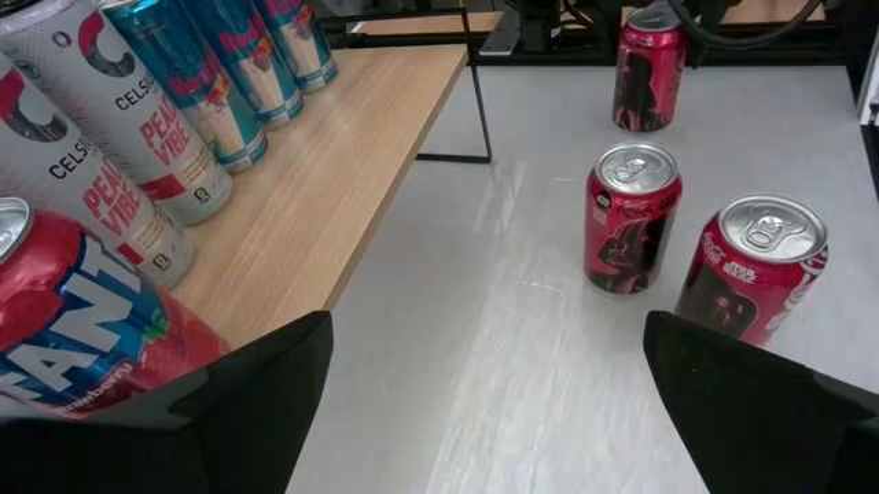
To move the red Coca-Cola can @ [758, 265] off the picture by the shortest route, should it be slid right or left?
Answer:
right
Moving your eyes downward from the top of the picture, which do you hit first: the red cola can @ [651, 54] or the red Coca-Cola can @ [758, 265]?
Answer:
the red cola can
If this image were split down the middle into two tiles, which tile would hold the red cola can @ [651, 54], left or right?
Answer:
right
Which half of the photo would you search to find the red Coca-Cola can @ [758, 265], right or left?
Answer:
right
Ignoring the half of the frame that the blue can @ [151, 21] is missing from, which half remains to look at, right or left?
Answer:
left
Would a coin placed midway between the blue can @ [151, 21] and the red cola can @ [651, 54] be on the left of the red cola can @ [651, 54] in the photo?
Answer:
yes
